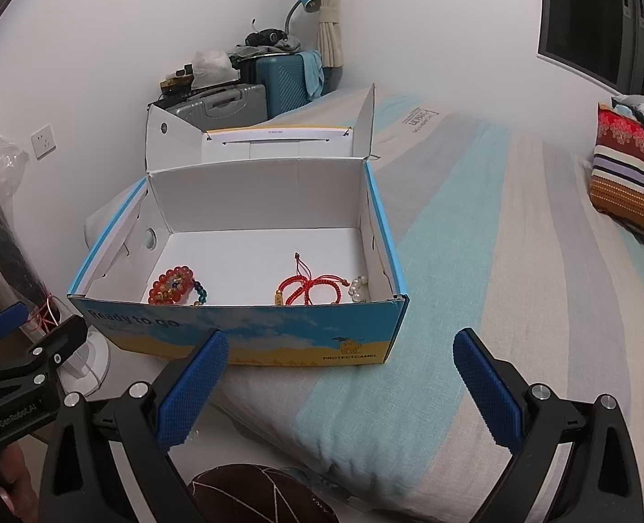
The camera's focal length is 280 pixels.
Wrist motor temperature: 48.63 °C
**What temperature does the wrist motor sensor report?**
48.63 °C

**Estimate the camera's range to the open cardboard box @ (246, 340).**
237 millimetres or so.

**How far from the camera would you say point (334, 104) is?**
Estimated at 1049 millimetres.

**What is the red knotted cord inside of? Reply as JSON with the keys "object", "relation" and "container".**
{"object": "red knotted cord", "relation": "in", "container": "open cardboard box"}

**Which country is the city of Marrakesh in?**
Marrakesh is in Morocco.

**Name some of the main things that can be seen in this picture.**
Open box, bracelets, bed, suitcases, cushion, gripper jaws

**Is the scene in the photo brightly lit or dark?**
Brightly lit

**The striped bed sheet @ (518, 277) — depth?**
Depth: 353 millimetres.

